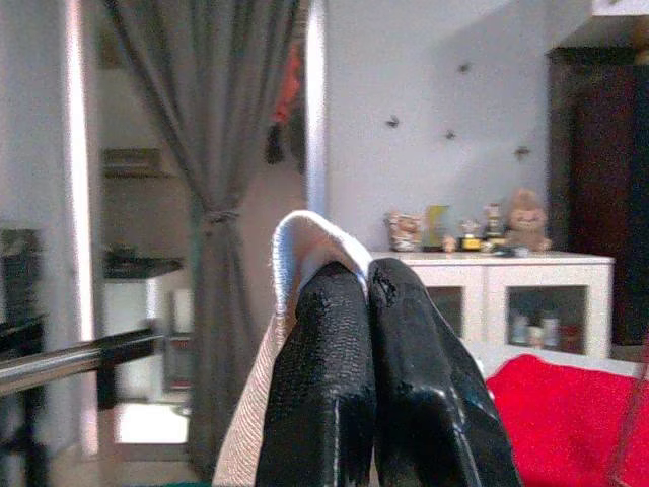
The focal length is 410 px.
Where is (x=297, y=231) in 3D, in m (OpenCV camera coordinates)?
(-0.007, -0.002, 0.092)

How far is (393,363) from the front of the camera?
6.1 centimetres

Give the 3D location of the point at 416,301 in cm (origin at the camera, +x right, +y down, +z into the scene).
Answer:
(1.6, 1.0, 7.2)

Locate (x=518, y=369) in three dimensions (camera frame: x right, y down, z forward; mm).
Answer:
(383, 254, 819)

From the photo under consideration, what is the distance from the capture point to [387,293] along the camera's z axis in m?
0.07

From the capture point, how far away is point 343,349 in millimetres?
60

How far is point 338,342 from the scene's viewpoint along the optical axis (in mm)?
61

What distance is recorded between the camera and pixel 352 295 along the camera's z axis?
0.07 meters

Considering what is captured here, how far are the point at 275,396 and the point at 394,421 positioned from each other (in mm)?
18

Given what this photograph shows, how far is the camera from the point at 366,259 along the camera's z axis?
0.09m

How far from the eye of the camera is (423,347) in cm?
6.2

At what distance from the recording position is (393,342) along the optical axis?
6.4 centimetres

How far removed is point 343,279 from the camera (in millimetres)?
77
